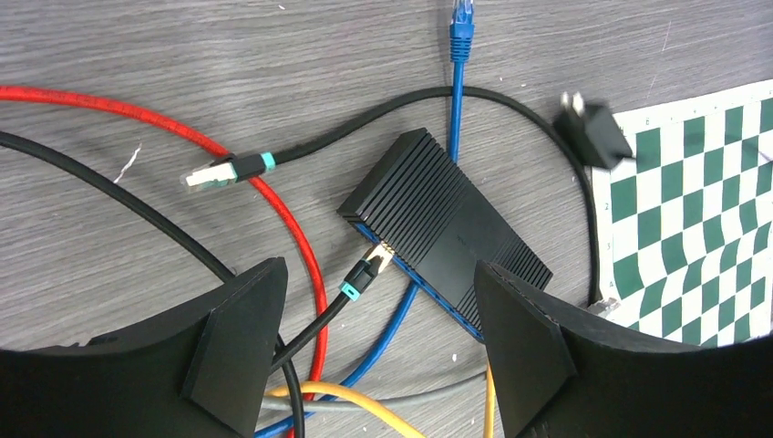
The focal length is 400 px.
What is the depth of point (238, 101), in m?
0.205
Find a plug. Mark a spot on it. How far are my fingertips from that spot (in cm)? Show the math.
Where the fingertips would meet: at (377, 268), depth ≈ 14.9 cm
Plug: at (586, 127), depth ≈ 27.7 cm
Forward = object depth − fingertip depth = 27.7 − 14.9 = 12.8 cm
Right of the fingertips ≈ 14.5 cm
Down from the fingertips ≈ -8.4 cm
Total distance = √(forward² + right² + down²) = √(12.8² + 14.5² + (-8.4)²) = 21.1 cm
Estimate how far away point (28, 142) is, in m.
0.157
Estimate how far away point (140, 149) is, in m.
0.189
